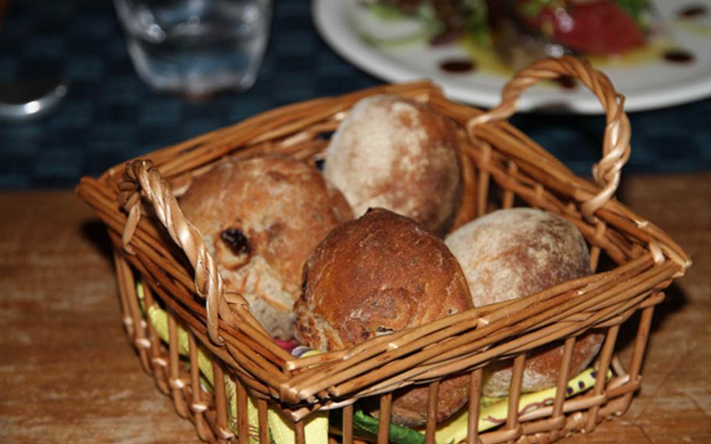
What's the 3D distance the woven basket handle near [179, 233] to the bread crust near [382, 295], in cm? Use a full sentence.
Measured point to point, the woven basket handle near [179, 233] and the bread crust near [382, 295] are 8.8cm apart.

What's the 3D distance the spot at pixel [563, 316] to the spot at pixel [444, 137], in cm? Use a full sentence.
Measured point to point, the spot at pixel [563, 316] and the spot at pixel [444, 137] are 14.3cm apart.

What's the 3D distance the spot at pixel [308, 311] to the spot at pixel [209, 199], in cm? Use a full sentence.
Measured point to point, the spot at pixel [308, 311] and the spot at pixel [209, 199] are 8.1cm apart.

